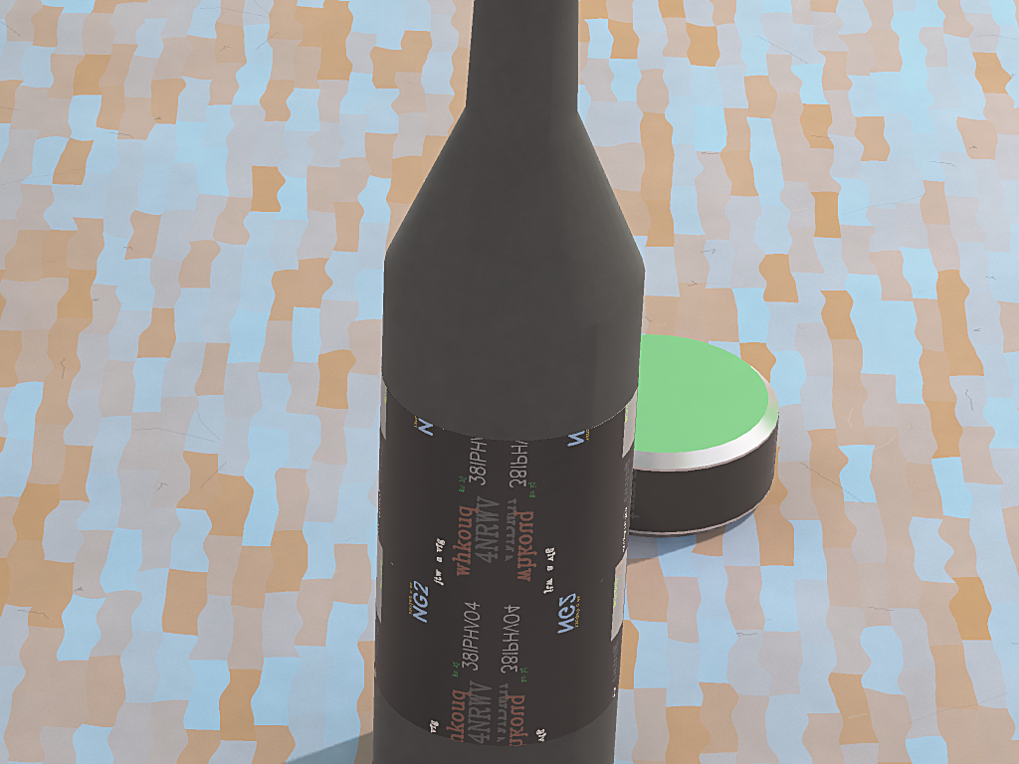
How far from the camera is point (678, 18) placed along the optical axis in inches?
67.28

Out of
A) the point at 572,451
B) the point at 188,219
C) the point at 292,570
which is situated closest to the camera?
the point at 572,451

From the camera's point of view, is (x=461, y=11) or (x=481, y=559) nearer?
(x=481, y=559)

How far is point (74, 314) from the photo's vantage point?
148.5 centimetres

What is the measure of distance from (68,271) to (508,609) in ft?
1.272

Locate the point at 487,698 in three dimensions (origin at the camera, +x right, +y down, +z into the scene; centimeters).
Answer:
(-0.7, 9.5, 119.7)

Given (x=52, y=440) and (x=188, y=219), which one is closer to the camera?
(x=52, y=440)

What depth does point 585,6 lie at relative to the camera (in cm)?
171.5

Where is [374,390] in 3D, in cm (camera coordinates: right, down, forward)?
(-4.9, 0.3, 144.8)

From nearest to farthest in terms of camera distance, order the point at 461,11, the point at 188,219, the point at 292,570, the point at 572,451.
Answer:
the point at 572,451 < the point at 292,570 < the point at 188,219 < the point at 461,11

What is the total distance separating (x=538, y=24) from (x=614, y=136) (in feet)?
1.692

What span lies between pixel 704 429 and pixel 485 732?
0.664 feet

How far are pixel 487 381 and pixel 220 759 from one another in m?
0.191

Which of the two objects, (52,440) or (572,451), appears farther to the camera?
(52,440)

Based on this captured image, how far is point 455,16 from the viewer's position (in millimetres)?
1703

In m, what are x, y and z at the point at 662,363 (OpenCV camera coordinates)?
(0.054, -0.006, 1.405)

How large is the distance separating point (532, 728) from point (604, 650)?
0.106 ft

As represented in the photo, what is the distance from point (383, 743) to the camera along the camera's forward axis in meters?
1.233

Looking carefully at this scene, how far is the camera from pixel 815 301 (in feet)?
4.963

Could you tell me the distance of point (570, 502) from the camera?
3.821ft

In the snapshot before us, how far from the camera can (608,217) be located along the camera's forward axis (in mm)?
1140

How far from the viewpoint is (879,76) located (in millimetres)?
1671

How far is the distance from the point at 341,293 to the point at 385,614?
1.035 feet
